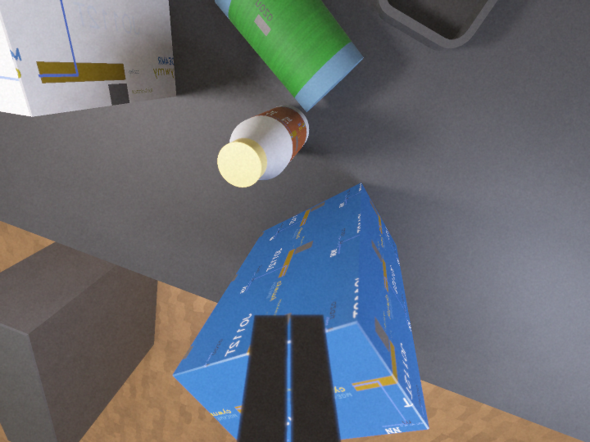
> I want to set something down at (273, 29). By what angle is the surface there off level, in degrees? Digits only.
10
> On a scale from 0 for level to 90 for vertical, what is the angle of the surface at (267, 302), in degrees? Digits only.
90
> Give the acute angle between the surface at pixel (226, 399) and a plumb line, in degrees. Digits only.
90
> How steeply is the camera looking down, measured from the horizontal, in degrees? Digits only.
60
